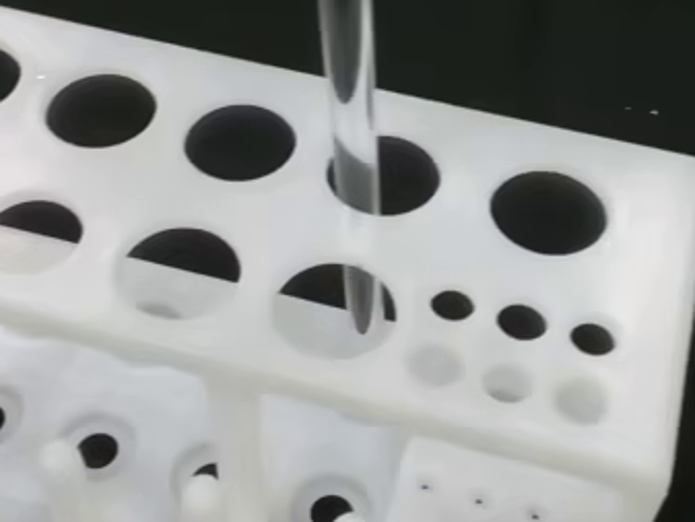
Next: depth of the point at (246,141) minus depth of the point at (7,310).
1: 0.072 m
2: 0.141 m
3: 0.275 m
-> 2
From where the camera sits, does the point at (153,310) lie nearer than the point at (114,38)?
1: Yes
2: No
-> 2
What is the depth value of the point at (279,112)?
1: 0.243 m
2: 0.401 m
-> 1
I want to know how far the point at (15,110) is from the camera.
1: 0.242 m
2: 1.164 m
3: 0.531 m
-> 1
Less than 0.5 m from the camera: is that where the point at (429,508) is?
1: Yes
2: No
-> 1
